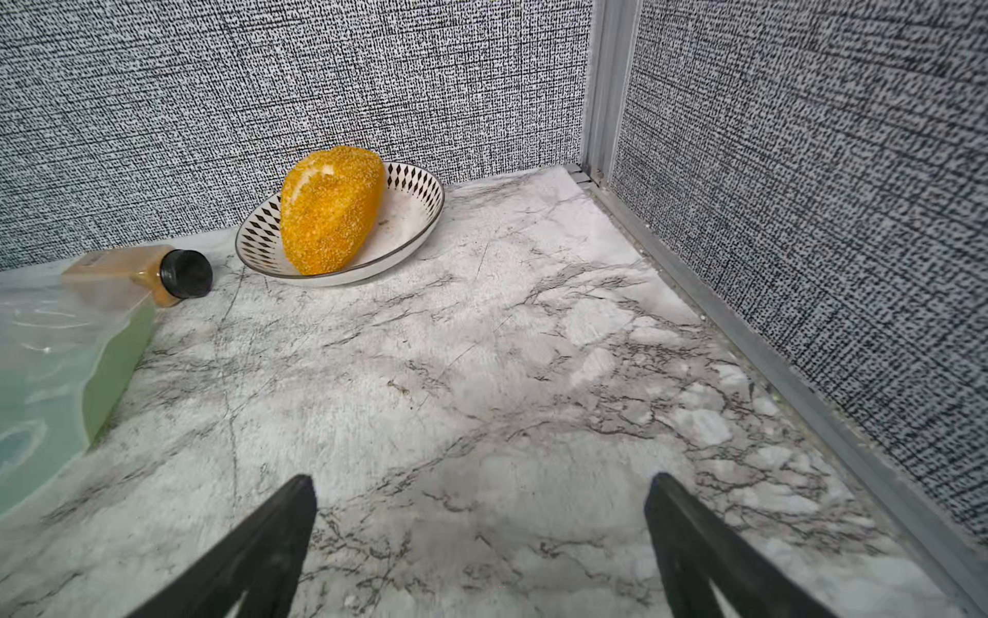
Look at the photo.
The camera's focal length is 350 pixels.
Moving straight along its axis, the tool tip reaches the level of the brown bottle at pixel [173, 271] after 21.6 cm.
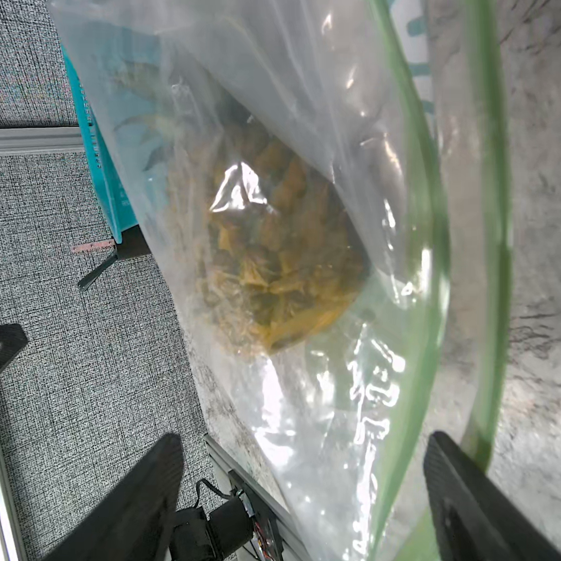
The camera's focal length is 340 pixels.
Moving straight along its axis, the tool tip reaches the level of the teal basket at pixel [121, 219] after 34.8 cm.
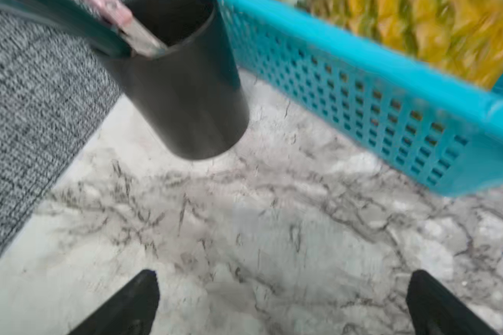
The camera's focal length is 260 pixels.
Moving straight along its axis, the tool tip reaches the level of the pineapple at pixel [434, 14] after 8.2 cm.
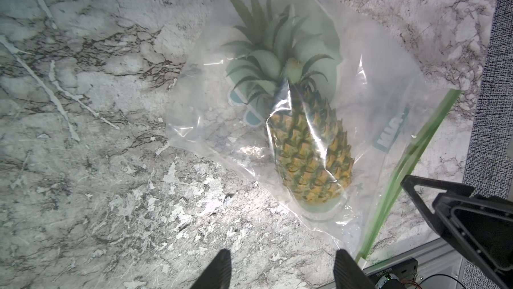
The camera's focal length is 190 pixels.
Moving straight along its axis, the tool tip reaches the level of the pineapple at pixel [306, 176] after 12.6 cm.
